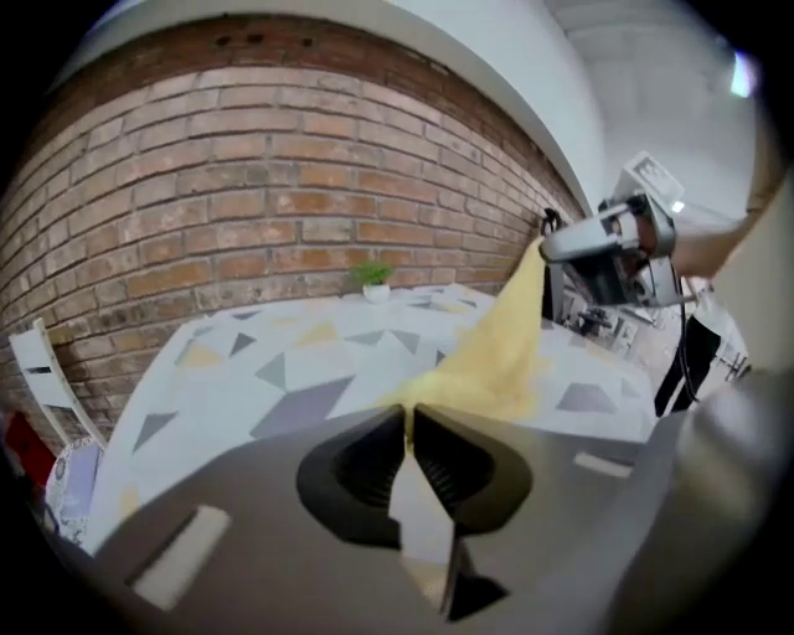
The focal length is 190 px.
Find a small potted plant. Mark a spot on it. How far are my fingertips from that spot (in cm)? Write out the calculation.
Where the fingertips would meet: at (413, 400), depth ≈ 11.0 cm
Small potted plant: at (374, 274), depth ≈ 39.4 cm
Ahead = object depth - fingertip depth = 39.4 - 11.0 = 28.4 cm
Right of the fingertips ≈ -6.5 cm
Down from the fingertips ≈ -14.0 cm
Distance = sqrt(ahead^2 + right^2 + down^2) = sqrt(28.4^2 + (-6.5)^2 + (-14.0)^2) = 32.3 cm
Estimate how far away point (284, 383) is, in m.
0.19
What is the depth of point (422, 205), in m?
0.47
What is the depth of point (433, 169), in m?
0.44
